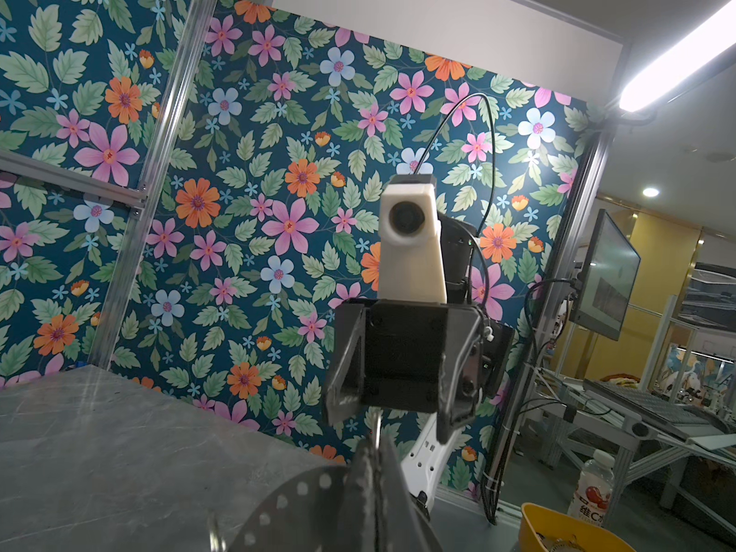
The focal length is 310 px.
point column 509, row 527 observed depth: 68 cm
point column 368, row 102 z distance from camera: 76 cm
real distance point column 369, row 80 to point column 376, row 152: 16 cm
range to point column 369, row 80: 76 cm
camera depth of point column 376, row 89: 76 cm
